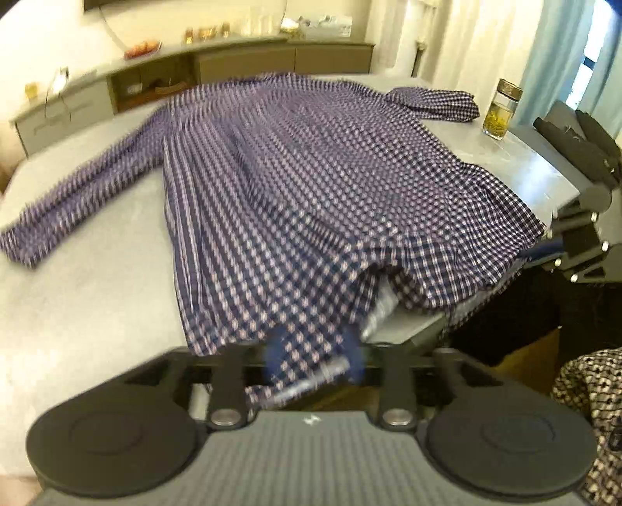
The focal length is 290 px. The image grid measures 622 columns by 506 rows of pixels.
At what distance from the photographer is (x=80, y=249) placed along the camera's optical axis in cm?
27.0

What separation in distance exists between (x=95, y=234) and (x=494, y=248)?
0.487 metres

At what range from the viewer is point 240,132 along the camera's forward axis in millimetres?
405

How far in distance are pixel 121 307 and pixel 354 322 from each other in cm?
22.0

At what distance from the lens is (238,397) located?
0.068 metres

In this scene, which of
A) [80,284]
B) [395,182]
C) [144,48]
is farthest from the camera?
[144,48]

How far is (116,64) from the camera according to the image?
99.3cm

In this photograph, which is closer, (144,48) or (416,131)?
(416,131)

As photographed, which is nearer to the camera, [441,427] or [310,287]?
[441,427]

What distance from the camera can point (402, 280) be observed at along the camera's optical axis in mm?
247

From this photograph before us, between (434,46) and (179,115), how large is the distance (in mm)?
1882

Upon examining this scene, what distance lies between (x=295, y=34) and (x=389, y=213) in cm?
173.1

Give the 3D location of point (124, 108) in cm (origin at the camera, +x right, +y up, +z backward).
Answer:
(-99.1, 83.1, -111.8)

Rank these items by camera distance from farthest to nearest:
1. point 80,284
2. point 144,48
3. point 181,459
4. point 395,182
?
point 144,48 > point 395,182 > point 80,284 > point 181,459

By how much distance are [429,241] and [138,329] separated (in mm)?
287

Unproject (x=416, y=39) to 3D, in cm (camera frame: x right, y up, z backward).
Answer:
(70.3, 152.2, -141.0)

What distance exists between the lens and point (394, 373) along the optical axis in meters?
0.079

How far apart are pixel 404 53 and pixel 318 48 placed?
0.614 m

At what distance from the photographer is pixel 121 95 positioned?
1142 millimetres

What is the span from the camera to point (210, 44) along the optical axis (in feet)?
3.649

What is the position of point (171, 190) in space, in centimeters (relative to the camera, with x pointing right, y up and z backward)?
(-16.9, 9.1, -31.1)

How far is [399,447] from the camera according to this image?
0.051m

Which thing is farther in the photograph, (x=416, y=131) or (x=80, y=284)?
(x=416, y=131)
